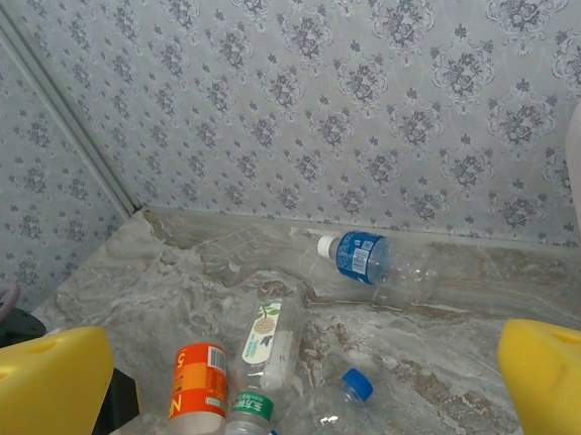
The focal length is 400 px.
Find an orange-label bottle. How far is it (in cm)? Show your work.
Pixel: (199, 389)
Edges: (198, 343), (198, 411)
Size in pixels = 411 - 343 = 68 px
Actual size ~ 7.1 cm
Depth = focal length * actual size / size in pixels = 400 * 7.1 / 68 = 41.8 cm
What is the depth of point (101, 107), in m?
0.740
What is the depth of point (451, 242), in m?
0.549
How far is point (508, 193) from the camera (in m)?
0.496
